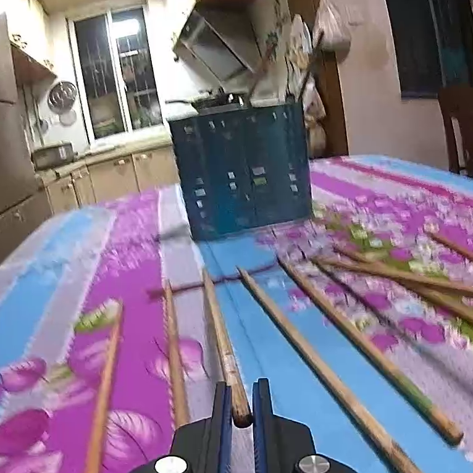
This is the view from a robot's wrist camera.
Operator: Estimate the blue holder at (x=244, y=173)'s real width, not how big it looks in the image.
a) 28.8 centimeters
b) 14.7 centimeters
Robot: b)
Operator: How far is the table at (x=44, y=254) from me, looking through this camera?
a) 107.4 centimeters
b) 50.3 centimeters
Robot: b)
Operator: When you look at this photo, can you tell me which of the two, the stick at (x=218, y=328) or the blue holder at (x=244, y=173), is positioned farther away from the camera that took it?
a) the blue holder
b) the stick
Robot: a)
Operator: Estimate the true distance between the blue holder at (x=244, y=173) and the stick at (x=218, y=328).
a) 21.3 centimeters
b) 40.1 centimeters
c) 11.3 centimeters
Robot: a)
